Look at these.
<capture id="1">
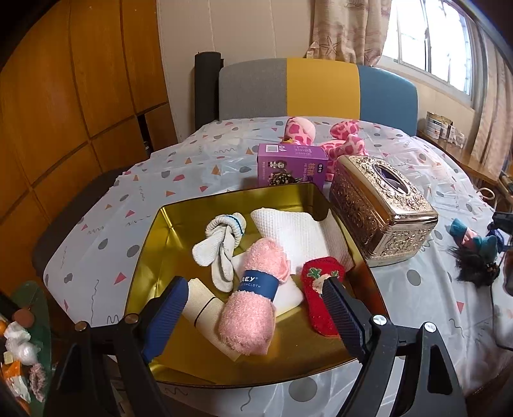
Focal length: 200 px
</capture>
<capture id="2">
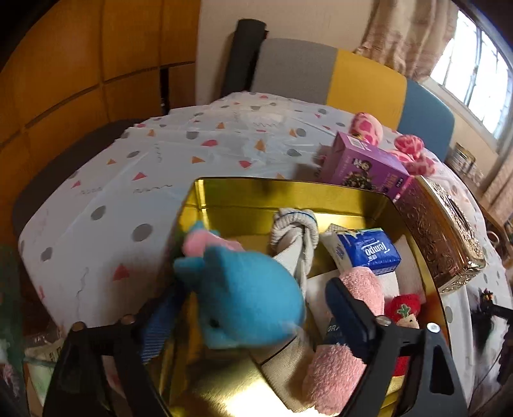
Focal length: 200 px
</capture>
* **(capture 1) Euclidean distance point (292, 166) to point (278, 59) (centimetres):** 90
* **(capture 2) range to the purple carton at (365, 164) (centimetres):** 22
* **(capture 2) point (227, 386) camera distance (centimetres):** 12
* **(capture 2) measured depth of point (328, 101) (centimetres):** 74
